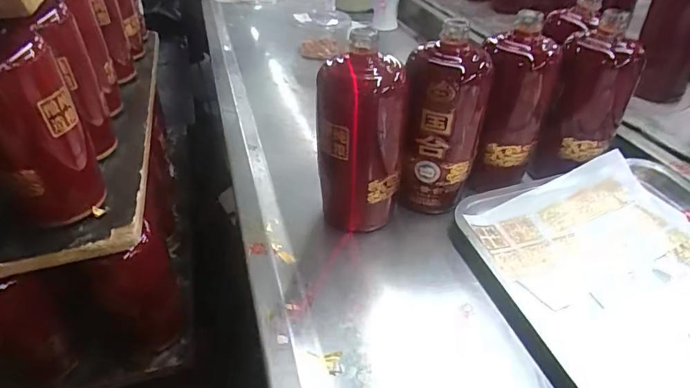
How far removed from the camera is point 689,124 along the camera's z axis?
2.061 feet

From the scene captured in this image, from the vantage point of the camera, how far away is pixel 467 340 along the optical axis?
0.381 m

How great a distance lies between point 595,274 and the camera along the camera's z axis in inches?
16.75

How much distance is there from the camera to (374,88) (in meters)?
0.388

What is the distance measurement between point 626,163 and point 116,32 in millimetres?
694

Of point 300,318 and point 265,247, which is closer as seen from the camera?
point 300,318

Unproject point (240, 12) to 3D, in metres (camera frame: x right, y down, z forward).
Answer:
(-0.276, -0.477, 1.207)

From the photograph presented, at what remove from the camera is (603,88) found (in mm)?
498

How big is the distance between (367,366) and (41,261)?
294 mm

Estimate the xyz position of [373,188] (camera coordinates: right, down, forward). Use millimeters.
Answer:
(27, -5, 429)

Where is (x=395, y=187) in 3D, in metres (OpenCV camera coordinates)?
(0.050, -0.006, 0.448)

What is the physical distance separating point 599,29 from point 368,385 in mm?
436

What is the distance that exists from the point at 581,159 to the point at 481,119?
146mm

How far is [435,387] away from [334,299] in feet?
0.364

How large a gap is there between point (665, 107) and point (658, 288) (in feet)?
1.267

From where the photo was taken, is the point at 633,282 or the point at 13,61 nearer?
the point at 13,61

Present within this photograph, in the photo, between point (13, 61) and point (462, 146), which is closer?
point (13, 61)

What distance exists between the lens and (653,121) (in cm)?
63.3

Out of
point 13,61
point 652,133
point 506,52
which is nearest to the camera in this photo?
point 13,61

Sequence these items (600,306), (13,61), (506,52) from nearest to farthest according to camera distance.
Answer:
(13,61), (600,306), (506,52)

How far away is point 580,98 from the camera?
509mm

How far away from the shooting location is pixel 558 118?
1.718 ft

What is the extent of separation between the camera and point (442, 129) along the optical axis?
1.420 feet
